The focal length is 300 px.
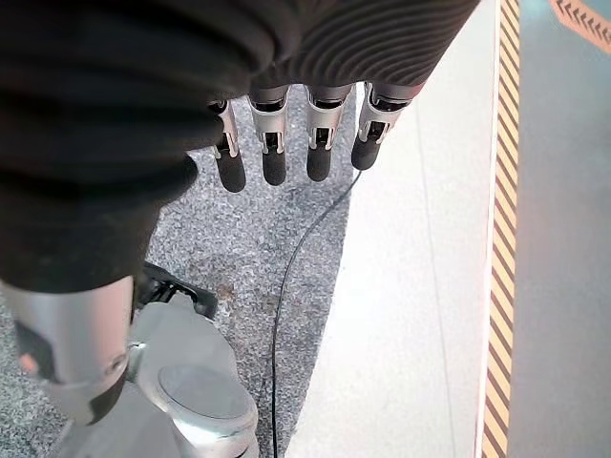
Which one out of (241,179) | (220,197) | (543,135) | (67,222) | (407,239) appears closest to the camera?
(67,222)

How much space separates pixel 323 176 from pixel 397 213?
1.820 feet

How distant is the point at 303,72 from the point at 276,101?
0.04 meters

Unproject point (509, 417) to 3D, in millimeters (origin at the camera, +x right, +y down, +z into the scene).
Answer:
(522, 417, 732)

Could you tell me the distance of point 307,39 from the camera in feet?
0.24

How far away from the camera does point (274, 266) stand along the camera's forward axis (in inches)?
23.26

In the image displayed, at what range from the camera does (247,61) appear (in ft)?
0.20

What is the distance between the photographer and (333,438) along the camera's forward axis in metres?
0.60

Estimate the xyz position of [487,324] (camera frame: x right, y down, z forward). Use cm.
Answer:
(47.5, 19.6, 74.4)

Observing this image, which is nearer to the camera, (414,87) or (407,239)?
(414,87)

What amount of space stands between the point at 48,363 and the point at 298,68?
0.09 metres

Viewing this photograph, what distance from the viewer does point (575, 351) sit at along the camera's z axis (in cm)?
83.0

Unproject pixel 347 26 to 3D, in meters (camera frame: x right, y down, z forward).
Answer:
(0.013, -0.052, 0.072)

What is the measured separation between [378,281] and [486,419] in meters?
0.42

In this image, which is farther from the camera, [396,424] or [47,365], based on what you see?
[396,424]

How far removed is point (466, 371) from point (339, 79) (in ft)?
2.63

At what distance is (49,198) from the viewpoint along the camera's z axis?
0.04 metres

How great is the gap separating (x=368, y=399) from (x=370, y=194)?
443mm

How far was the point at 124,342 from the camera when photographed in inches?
2.89

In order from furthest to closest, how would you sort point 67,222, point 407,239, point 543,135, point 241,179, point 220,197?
1. point 543,135
2. point 407,239
3. point 220,197
4. point 241,179
5. point 67,222

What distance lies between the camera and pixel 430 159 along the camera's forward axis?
0.77 metres

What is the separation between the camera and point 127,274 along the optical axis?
0.201 feet

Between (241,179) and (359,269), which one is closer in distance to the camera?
(241,179)
